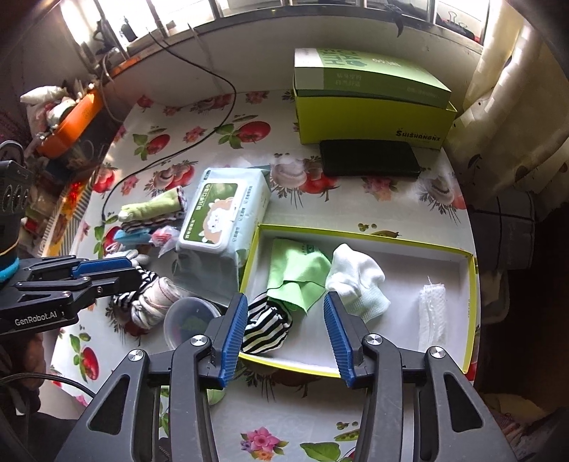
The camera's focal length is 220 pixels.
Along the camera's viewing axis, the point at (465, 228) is 25.0 centimeters out.
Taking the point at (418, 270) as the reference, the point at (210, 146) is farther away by 14.7 centimeters.
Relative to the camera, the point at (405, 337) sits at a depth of 21.2 centimeters.
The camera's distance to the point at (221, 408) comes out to 21.0 centimeters.
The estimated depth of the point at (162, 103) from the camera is 45.8 centimeters.
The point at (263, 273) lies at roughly 26.9 centimeters from the camera.
